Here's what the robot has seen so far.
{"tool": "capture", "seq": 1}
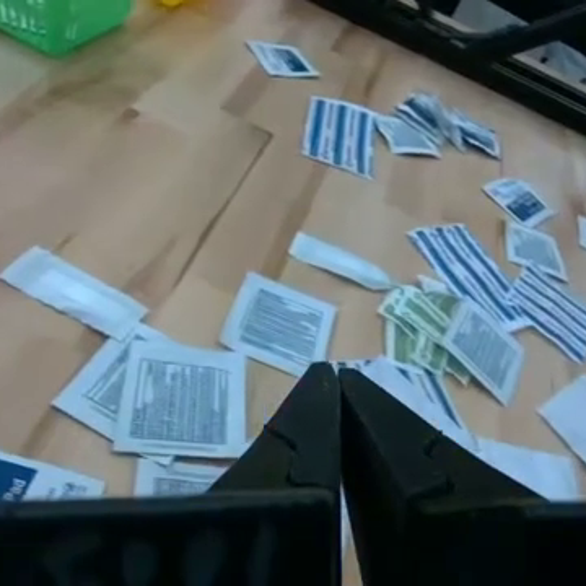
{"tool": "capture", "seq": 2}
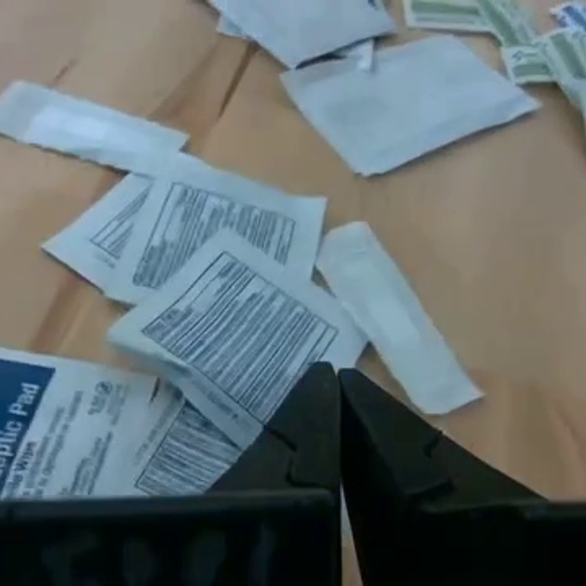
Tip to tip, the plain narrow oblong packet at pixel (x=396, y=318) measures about 6.0 centimetres.
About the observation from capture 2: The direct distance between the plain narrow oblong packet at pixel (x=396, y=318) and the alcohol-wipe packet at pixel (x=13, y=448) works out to 9.6 centimetres.
